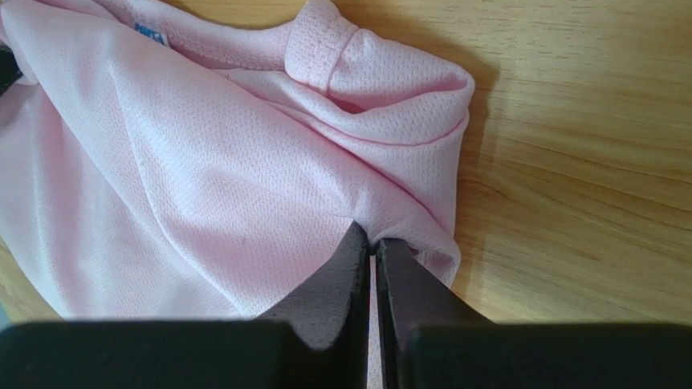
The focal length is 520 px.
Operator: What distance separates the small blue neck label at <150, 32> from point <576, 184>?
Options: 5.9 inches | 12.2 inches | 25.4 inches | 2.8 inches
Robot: 5.9 inches
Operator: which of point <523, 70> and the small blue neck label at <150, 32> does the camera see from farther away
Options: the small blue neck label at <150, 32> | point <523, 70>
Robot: the small blue neck label at <150, 32>
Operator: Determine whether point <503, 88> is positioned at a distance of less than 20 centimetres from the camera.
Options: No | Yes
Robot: Yes
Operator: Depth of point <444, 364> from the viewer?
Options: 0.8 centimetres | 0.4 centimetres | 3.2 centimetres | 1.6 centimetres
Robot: 3.2 centimetres
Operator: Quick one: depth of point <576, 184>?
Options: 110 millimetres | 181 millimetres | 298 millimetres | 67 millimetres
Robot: 110 millimetres
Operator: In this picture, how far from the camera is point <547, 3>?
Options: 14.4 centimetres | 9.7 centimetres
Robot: 9.7 centimetres
